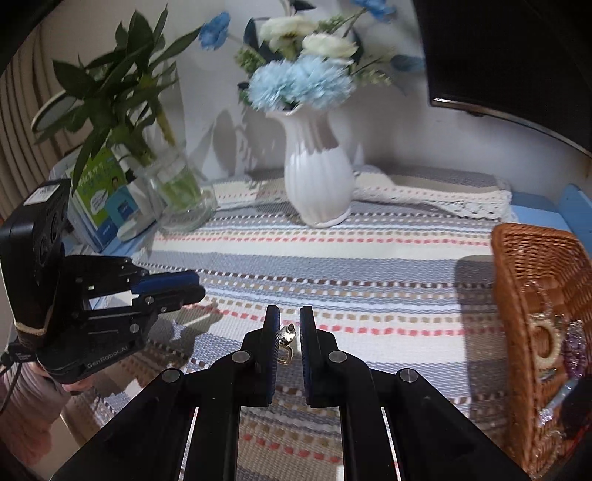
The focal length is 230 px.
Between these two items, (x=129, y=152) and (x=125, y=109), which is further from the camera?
(x=129, y=152)

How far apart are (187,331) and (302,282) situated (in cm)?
15.3

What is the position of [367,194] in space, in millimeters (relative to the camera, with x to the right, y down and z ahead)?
(118, -91, 334)

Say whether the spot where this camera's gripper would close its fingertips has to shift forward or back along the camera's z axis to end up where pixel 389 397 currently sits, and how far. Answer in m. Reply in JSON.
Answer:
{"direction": "back", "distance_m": 0.071}

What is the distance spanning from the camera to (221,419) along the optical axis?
0.044 metres

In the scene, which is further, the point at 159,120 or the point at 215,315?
the point at 159,120

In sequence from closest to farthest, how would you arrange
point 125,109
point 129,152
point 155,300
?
point 155,300
point 125,109
point 129,152

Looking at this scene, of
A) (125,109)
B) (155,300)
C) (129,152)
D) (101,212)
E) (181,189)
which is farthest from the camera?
(101,212)

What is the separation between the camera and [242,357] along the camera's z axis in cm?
7.1

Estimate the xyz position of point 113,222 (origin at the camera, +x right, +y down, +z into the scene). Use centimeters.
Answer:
(-53.2, -9.3, 52.9)

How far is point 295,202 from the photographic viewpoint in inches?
11.87

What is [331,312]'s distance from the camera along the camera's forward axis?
22.6 cm

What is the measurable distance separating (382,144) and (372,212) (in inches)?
5.15

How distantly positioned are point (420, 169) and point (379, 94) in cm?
14.5

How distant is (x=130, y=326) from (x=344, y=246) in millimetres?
249

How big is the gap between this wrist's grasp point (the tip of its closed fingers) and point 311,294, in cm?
12.2

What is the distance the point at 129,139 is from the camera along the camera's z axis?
255 mm

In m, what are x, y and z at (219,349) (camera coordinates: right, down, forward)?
(-0.078, 0.104, 0.223)

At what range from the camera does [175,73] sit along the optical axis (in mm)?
299

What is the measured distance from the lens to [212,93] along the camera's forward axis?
0.335 m

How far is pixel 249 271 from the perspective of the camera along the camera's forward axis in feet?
0.973

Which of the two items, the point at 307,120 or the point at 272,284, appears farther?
the point at 272,284

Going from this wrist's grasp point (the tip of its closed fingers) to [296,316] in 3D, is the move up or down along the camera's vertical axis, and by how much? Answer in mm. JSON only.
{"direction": "down", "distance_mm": 30}

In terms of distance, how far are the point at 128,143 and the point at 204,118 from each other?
0.174m

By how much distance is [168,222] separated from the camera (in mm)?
395

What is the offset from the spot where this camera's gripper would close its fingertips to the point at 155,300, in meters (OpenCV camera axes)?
(-0.099, -0.003, 0.012)

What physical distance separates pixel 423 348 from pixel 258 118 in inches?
16.61
